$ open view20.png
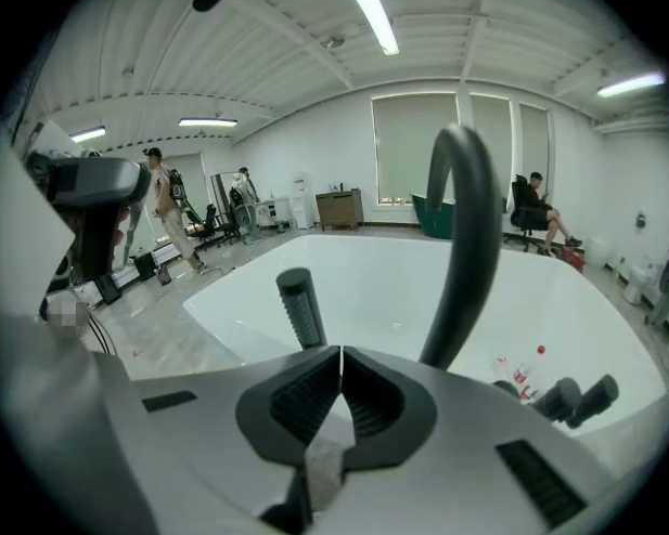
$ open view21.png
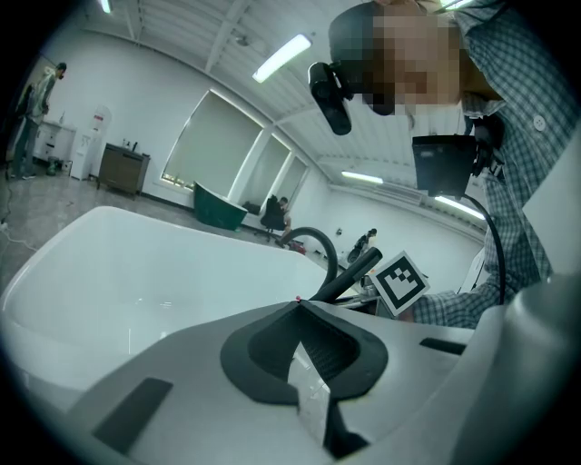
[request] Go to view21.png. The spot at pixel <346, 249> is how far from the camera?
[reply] ~4.50 metres.
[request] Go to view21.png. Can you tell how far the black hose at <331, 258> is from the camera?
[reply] ~0.33 metres.
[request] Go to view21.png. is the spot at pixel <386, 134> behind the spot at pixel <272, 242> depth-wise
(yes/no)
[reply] No.
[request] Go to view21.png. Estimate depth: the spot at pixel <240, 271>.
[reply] ~0.92 metres.
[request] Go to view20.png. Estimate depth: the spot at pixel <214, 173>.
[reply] ~3.58 metres.
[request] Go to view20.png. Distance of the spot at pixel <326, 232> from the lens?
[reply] ~3.39 metres.
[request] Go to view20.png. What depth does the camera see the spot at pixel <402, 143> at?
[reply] ~2.59 metres.
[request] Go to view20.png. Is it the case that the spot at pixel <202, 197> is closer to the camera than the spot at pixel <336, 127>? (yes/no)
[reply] No.
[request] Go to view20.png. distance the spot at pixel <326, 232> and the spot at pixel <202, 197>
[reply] ~3.61 metres.
